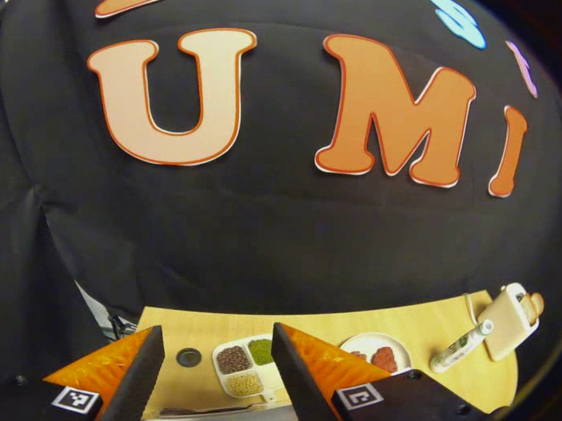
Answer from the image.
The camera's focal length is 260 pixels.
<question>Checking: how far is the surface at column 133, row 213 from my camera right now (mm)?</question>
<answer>577 millimeters</answer>
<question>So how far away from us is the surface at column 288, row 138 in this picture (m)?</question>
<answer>0.47 meters</answer>
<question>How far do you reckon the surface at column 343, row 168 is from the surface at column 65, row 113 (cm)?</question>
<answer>65 centimeters</answer>
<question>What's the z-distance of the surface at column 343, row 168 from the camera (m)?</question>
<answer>0.49 meters</answer>
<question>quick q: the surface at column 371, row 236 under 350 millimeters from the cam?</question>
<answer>No</answer>
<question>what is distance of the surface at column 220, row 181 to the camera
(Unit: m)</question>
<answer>0.51 meters</answer>
